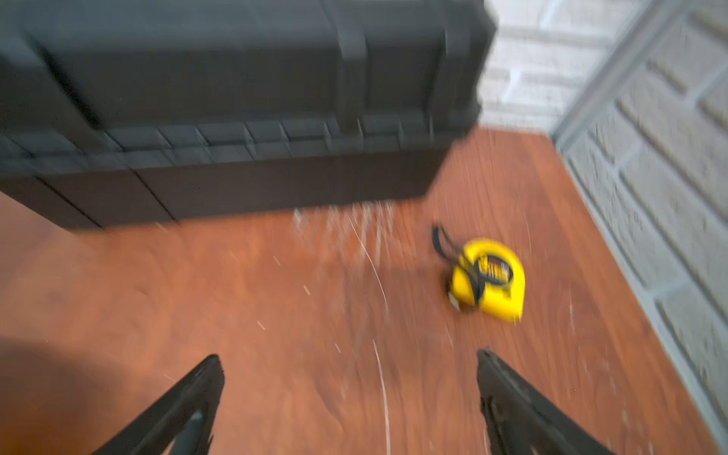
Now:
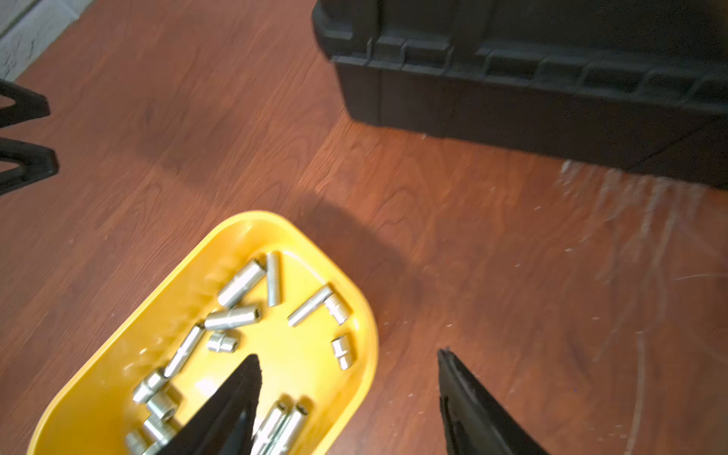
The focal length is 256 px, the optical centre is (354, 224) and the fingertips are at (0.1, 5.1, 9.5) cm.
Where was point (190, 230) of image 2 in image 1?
out of view
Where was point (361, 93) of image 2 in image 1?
[47, 202]
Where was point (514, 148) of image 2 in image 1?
[247, 211]
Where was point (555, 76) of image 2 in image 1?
[182, 147]
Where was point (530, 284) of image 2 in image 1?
[275, 342]
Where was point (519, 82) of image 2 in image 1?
[159, 158]
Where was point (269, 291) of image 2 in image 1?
out of view
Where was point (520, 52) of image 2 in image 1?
[142, 131]
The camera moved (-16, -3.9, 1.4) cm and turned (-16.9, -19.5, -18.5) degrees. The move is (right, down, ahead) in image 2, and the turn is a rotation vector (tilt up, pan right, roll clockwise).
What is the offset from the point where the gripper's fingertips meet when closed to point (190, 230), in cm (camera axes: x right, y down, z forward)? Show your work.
In image 1: out of view, so can't triangulate
Depth by eye ≈ 28.3 cm
Right of the camera = (x - centre x) · depth / focal length = (190 - 354) · 28.3 / 256 = -18.1 cm
Down from the camera = (y - centre y) · depth / focal length = (230 - 224) · 28.3 / 256 = 0.7 cm
Offset = (right, down, depth) - fingertips = (-18.1, 0.7, 28.3) - (0.1, 5.1, 9.5) = (-18.2, -4.4, 18.8) cm
If I closed now, would that point be between the fingertips? no
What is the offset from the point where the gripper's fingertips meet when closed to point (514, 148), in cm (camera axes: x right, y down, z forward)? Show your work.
In image 1: (247, 211)
Lens distortion: small
Corrected for the turn = (247, 211) rotated by (16.9, 19.5, 18.5) degrees = (356, 116)
Parallax in x = 356 - 514 = -158 px
Pixels from centre = 356 - 354 = 2 px
Depth = (focal length · move right - pixels from centre · move ahead) / parallax = (256 · (-16) - 2 · 1.4) / (-158) = (-4096 - 2.8) / (-158) = -4098.8 / (-158) = 25.9 cm
Right of the camera ≈ 16.3 cm
Down from the camera ≈ -7.3 cm
Offset = (right, down, depth) - fingertips = (16.3, -7.3, 25.9) - (0.1, 5.1, 9.5) = (16.2, -12.4, 16.4) cm
If I closed now, would that point be between the fingertips? no
